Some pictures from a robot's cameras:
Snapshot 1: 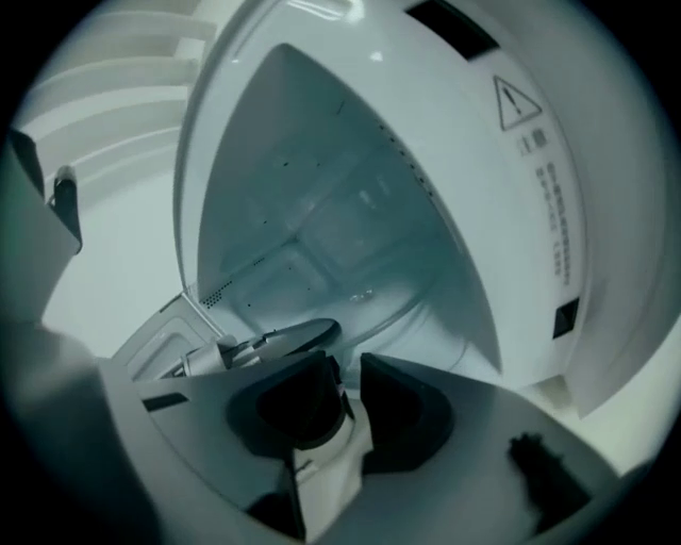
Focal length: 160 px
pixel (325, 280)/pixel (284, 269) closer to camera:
Pixel (284, 269)
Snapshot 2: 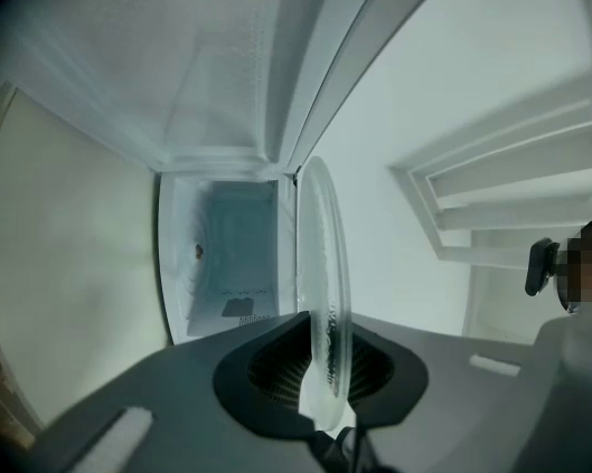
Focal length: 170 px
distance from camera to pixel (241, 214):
20.6 in
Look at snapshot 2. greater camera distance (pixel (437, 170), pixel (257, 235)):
Pixel (437, 170)
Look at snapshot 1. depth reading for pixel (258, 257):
11.0 in
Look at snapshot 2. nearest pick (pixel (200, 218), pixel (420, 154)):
Pixel (200, 218)
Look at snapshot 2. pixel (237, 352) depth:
2.6 in
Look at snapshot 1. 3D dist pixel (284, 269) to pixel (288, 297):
2.4 in
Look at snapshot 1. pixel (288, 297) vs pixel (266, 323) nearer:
Pixel (266, 323)
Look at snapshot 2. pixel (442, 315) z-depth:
35.1 in
